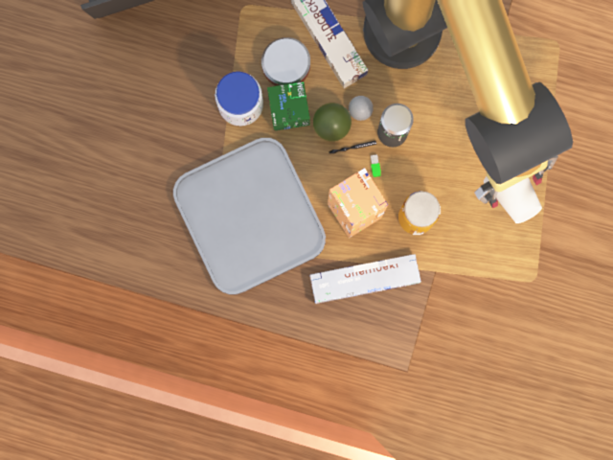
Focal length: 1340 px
Q1. How much is the distance from the spot at (538,180) to the can located at (395,125)? Measure in metres. Reply in plain English.
A1. From the spot at (538,180) to the can located at (395,125) it is 0.26 m.

Q2. How much is the distance from the spot at (525,76) to the box located at (288,105)? Measure in metres. Reply in plain English.
A2. From the spot at (525,76) to the box located at (288,105) it is 0.56 m.

Q3. How much is the distance from the spot at (361,208) to the spot at (365,14)? Measure in metres. Reply in plain English.
A3. From the spot at (361,208) to the spot at (365,14) it is 0.42 m.

